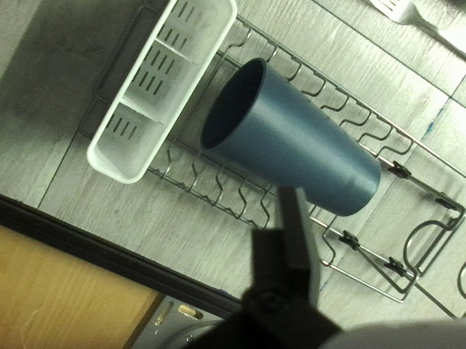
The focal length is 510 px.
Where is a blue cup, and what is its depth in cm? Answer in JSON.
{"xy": [270, 132], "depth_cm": 39.7}
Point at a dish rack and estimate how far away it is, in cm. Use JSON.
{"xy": [239, 194], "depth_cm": 51.1}
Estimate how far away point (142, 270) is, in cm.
51.0
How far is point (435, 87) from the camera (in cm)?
51.5
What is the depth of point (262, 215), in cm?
52.4
